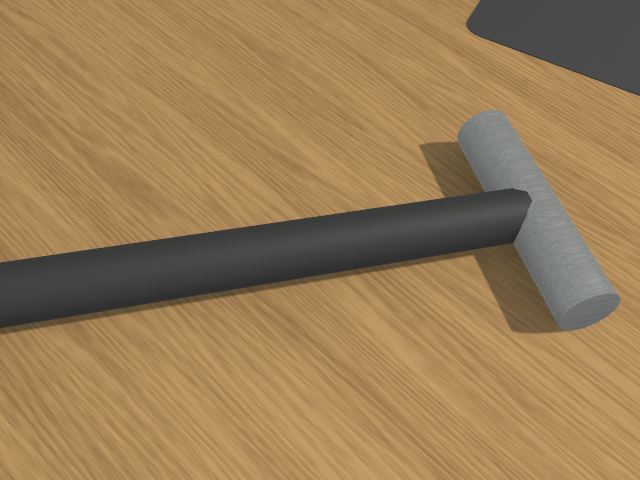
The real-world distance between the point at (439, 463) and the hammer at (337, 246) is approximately 9.2 centimeters.
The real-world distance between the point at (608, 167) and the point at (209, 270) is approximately 21.8 centimeters.
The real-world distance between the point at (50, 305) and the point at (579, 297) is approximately 20.4 centimeters.
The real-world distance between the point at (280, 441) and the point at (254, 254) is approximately 7.2 centimeters.
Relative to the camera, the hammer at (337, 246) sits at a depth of 29.0 centimeters.
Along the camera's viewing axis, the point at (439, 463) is 26.0 centimeters out.
